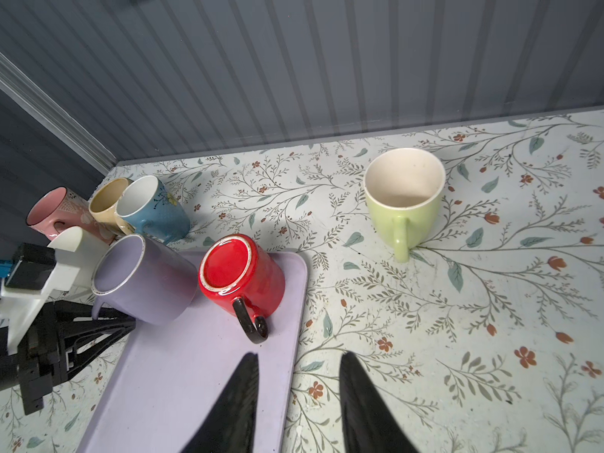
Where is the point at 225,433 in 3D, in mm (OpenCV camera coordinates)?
(-18, 46, 61)

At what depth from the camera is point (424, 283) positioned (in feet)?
1.010

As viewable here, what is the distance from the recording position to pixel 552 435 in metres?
0.217

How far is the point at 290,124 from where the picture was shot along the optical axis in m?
0.533

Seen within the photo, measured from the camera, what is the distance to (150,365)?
36.3 cm

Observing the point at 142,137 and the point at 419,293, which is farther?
the point at 142,137

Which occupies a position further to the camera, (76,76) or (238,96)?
(76,76)

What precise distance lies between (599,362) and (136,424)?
0.498 m

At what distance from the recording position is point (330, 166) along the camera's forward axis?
0.460 metres

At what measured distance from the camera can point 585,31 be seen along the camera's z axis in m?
0.314

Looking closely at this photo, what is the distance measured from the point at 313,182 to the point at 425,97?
229 millimetres

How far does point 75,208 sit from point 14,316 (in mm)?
299

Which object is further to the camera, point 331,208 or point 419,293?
point 331,208

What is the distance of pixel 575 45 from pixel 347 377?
0.495 metres

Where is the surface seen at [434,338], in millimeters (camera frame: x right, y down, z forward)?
(142, 112, 277)

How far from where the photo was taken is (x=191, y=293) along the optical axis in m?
0.339

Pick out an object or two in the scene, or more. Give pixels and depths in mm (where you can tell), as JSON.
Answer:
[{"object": "lavender mug", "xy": [146, 279], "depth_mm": 288}, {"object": "lavender tray", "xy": [185, 372], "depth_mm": 340}, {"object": "red mug", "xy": [242, 274], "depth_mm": 289}, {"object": "green mug", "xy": [405, 199]}]

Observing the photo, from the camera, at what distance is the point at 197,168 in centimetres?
59.1
